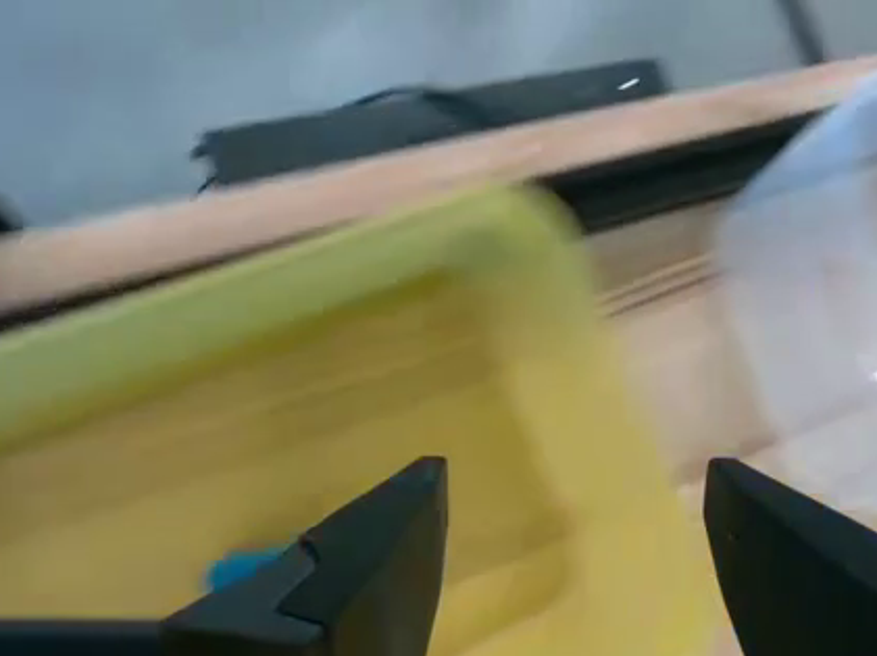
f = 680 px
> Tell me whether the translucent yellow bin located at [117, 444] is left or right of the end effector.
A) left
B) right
A
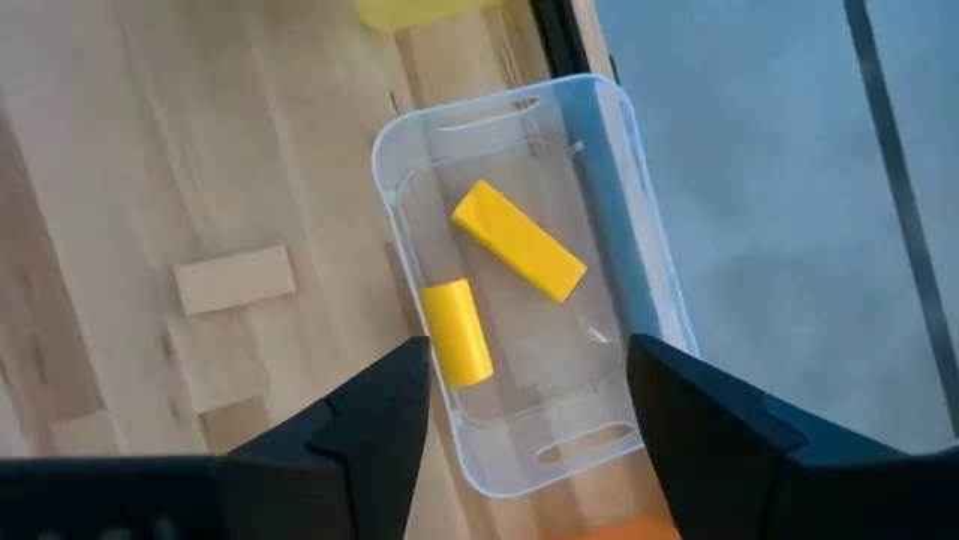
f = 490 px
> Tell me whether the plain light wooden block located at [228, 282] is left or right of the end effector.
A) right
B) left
B
